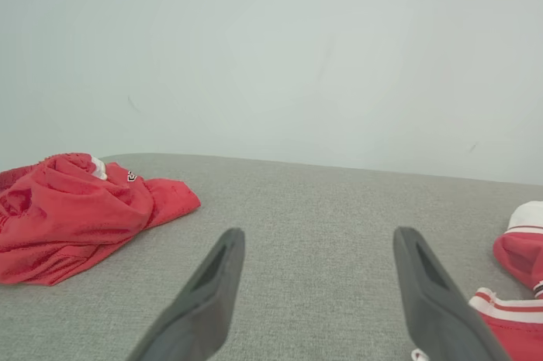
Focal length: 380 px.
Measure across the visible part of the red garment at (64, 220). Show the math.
Physical size: about 9.2 cm
Opposite edges: (41, 161), (84, 270)
Apparent size = sqrt((84 - 41)^2 + (270 - 161)^2) = 117 px
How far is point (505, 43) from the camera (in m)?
0.569
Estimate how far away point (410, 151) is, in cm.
65.2
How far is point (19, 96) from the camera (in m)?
0.614
